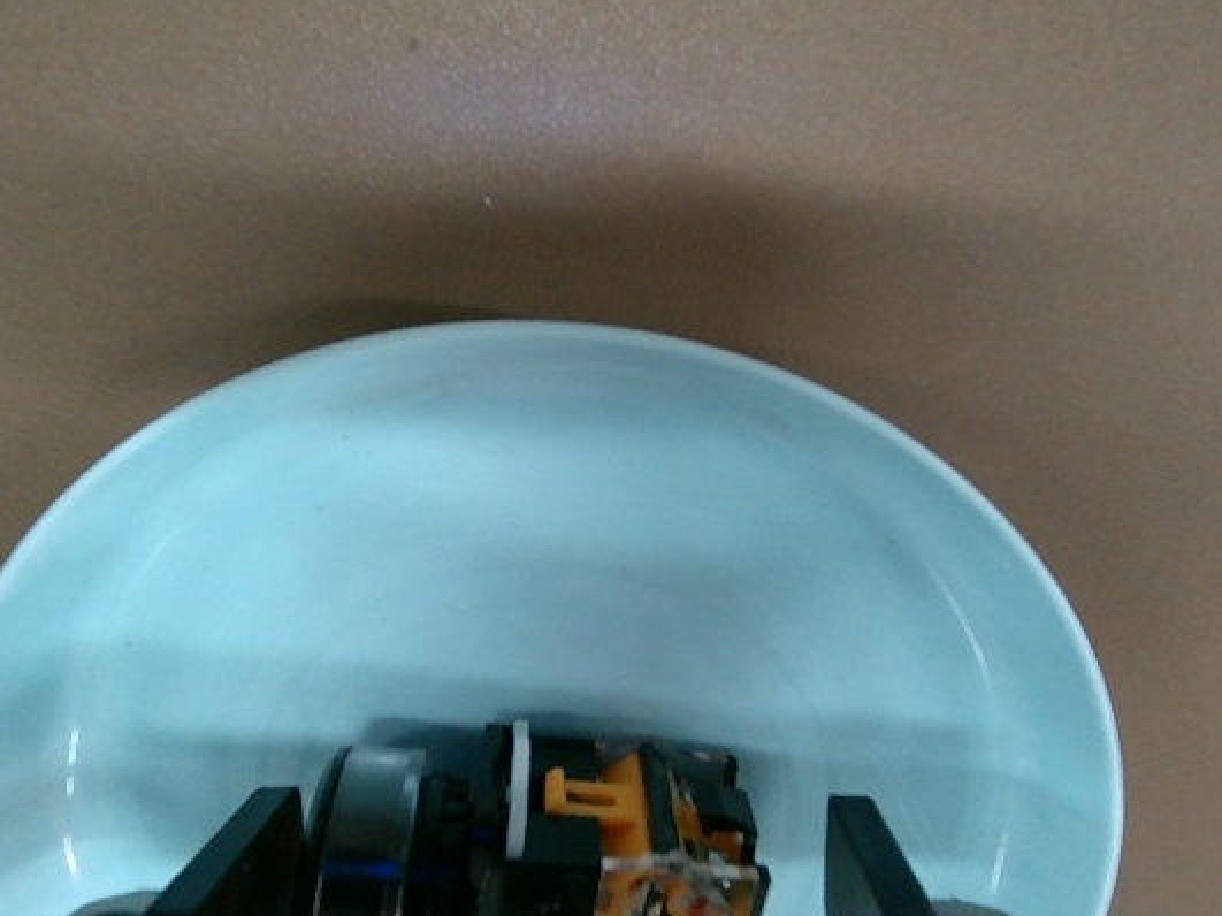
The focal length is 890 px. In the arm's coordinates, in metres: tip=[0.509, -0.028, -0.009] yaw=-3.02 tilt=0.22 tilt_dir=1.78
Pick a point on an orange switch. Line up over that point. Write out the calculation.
Orange switch: pixel (583, 868)
Spot straight below the gripper: (573, 816)
Error right in the picture ≈ 0.004 m
Error up in the picture ≈ 0.021 m (as if seen from straight overhead; perspective puts the point's pixel below the landing spot)
Picture right, in the arm's axes = (cos(yaw), sin(yaw)) = (cos(-3.02), sin(-3.02)) = (-0.993, -0.121)
Picture up, in the arm's axes = (-sin(yaw), cos(yaw)) = (0.121, -0.993)
Move = error right × picture right + error up × picture up = 0.004 × (-0.993, -0.121) + 0.021 × (0.121, -0.993) = (-0.001, -0.021) m
New position = tip + move = (0.509, -0.028) + (-0.001, -0.021) = (0.508, -0.049) m
Length of the move = √((-0.001)² + (-0.021)²) = 0.021 m
Lined up before moving (within 0.02 m)? 0.021 ≥ 0.02, so no
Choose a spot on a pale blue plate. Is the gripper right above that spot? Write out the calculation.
Pale blue plate: pixel (537, 514)
Spot straight below the gripper: (573, 816)
Error right in the picture ≈ -0.003 m
Error up in the picture ≈ 0.063 m
Picture right, in the arm's axes = (cos(yaw), sin(yaw)) = (cos(-3.02), sin(-3.02)) = (-0.993, -0.121)
Picture up, in the arm's axes = (-sin(yaw), cos(yaw)) = (0.121, -0.993)
Move = error right × picture right + error up × picture up = -0.003 × (-0.993, -0.121) + 0.063 × (0.121, -0.993) = (0.011, -0.062) m
New position = tip + move = (0.509, -0.028) + (0.011, -0.062) = (0.520, -0.090) m
Length of the move = √(0.011² + (-0.062)²) = 0.063 m
Lined up (within 0.02 m)? 0.063 ≥ 0.02, so no
